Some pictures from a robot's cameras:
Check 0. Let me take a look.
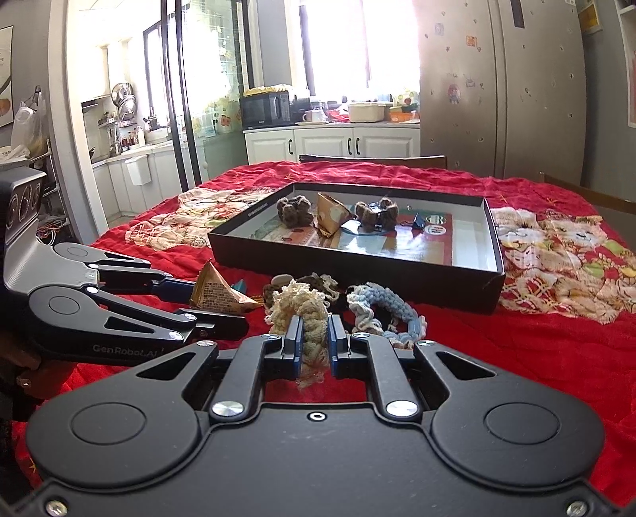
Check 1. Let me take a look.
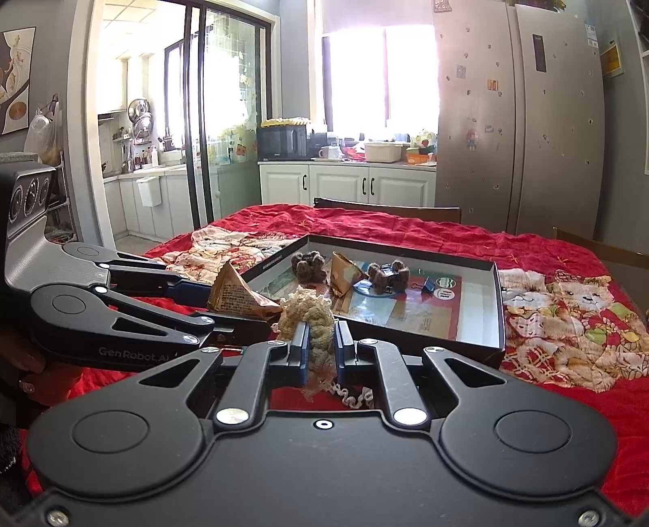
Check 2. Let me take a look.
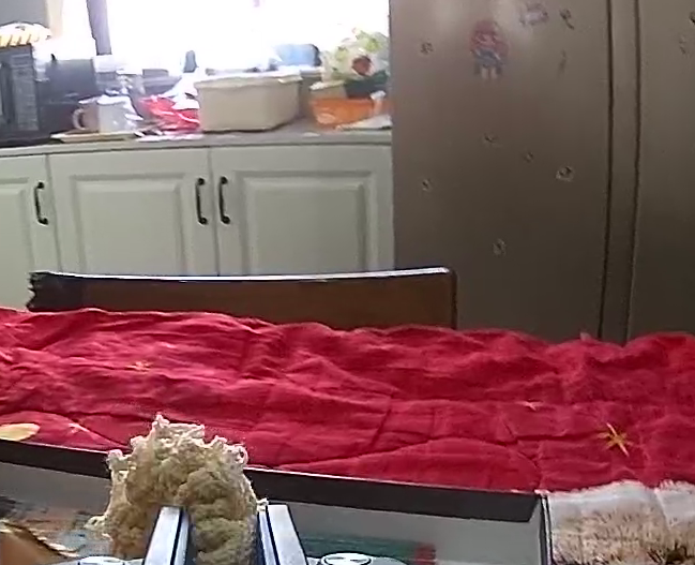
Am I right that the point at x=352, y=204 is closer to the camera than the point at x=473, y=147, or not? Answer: no
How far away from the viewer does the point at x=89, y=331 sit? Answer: roughly 0.65m
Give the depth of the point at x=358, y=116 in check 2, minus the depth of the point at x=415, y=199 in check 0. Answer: 1.46m
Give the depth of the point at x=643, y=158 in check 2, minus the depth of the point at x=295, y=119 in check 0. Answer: -0.70m
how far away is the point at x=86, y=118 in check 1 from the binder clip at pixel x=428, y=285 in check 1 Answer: roughly 1.59m
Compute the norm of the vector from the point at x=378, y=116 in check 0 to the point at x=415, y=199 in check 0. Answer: roughly 1.65m
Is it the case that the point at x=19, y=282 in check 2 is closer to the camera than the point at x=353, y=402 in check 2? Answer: no
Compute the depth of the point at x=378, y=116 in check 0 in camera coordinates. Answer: roughly 1.82m
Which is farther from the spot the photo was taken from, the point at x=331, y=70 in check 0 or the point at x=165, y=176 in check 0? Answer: the point at x=165, y=176 in check 0
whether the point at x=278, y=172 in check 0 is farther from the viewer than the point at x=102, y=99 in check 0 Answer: no
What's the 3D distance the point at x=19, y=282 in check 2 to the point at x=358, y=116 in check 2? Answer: roughly 1.00m
